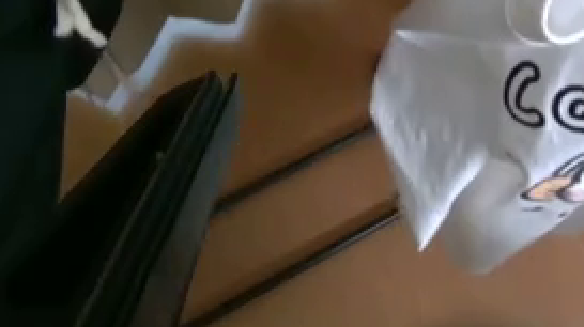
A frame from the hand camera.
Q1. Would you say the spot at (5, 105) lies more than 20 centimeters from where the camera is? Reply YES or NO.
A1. YES

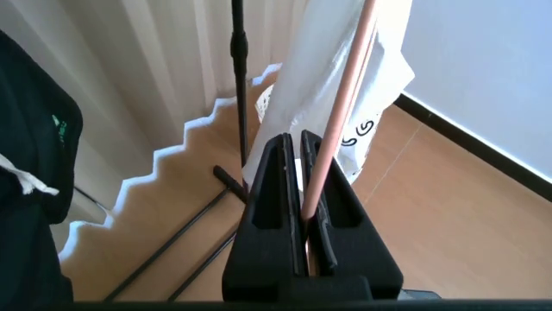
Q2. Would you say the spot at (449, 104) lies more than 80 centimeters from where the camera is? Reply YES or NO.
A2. YES

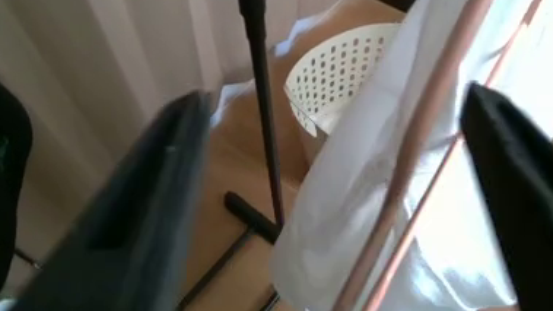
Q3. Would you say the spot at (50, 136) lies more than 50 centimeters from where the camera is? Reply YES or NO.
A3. YES

